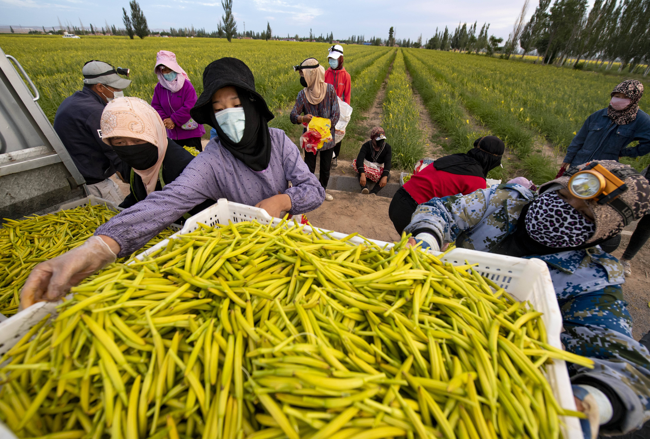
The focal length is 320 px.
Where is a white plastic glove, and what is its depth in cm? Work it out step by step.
Location: (65, 271)
Opposite edges: (20, 299), (108, 246)
Size in the image = sqrt((108 - 20)**2 + (299 - 246)**2) = 103 px
Physical size ~ 22.1 cm
Distance from the camera = focal length * physical size / size in the image = 320 * 22.1 / 103 = 68.7 cm
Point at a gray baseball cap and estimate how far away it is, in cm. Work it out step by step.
Location: (103, 75)
Opposite edges: (82, 68), (130, 84)
Size in the image = sqrt((130 - 82)**2 + (84 - 68)**2) = 51 px
Physical size ~ 23.6 cm
Distance from the camera = focal length * physical size / size in the image = 320 * 23.6 / 51 = 148.1 cm
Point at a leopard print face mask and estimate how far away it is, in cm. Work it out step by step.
Location: (557, 222)
Opposite edges: (528, 210), (591, 236)
Size in the image = sqrt((591 - 528)**2 + (236 - 210)**2) = 68 px
Physical size ~ 16.9 cm
Distance from the camera = focal length * physical size / size in the image = 320 * 16.9 / 68 = 79.5 cm
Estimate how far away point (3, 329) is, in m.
0.549
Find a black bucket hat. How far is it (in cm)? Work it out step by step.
Location: (225, 79)
Opposite edges: (190, 110), (254, 80)
Size in the image = sqrt((254 - 190)**2 + (110 - 80)**2) = 71 px
Physical size ~ 20.8 cm
Distance from the camera = focal length * physical size / size in the image = 320 * 20.8 / 71 = 93.7 cm
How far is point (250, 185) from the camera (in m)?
1.026
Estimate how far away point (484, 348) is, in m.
0.568
